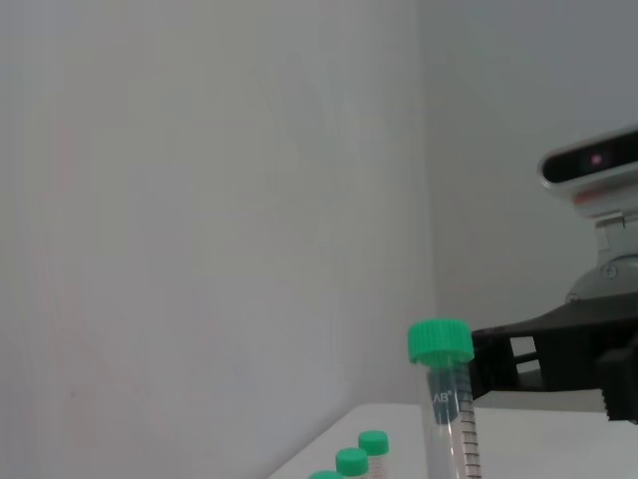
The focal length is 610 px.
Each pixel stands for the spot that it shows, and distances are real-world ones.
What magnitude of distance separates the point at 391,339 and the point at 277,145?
1.181 ft

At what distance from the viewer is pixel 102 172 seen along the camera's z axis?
466mm

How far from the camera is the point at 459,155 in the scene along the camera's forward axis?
3.204ft

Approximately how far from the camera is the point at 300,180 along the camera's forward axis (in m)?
0.70

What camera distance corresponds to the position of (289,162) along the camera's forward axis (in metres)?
0.68

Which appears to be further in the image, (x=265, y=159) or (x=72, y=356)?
(x=265, y=159)

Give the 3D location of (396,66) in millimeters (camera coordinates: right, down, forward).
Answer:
(128, -269, 933)

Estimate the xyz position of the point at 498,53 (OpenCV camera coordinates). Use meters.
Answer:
(0.285, -0.288, 0.935)

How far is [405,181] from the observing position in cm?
94.2

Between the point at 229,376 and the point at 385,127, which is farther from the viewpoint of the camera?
the point at 385,127

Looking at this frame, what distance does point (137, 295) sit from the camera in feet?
1.60

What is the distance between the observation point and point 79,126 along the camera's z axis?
0.45m

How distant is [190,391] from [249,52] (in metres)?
0.34

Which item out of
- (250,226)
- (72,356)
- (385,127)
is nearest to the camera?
(72,356)

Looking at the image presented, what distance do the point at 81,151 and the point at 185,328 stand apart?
175 millimetres

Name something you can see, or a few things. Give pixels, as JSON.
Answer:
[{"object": "test tube", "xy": [452, 409]}]

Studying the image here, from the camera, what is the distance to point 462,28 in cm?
96.3

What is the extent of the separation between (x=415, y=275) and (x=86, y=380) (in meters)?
0.61
